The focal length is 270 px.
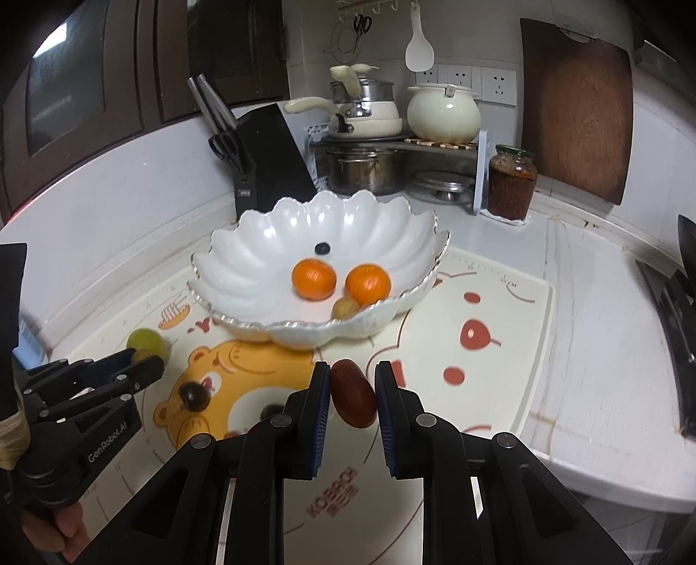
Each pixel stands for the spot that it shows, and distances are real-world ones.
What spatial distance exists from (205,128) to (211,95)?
0.131m

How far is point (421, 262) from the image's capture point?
292 mm

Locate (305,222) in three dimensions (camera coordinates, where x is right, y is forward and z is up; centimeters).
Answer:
(-7.0, 38.7, 11.5)

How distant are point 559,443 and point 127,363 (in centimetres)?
34.6

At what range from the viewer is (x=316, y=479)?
0.154 meters

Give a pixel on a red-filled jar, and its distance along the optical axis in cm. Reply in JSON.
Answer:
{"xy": [511, 183], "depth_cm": 40.3}

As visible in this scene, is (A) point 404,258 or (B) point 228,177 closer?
(A) point 404,258

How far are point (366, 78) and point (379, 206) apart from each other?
13.98 inches

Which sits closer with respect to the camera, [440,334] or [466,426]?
[466,426]

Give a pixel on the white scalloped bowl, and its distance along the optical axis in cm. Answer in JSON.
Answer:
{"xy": [244, 278], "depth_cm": 32.1}

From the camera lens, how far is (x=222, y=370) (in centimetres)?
23.3

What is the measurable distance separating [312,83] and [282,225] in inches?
19.08

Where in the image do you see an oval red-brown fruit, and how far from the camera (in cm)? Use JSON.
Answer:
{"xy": [353, 399], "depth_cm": 10.8}

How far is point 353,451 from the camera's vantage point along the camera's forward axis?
17.0cm

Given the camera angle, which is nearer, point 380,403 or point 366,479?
point 380,403

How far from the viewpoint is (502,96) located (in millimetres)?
406

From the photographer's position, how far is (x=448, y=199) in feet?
1.784

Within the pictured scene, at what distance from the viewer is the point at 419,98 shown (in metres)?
0.421

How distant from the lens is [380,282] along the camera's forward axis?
25.7cm

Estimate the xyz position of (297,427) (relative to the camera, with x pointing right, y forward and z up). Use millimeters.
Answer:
(-17, 75, -40)
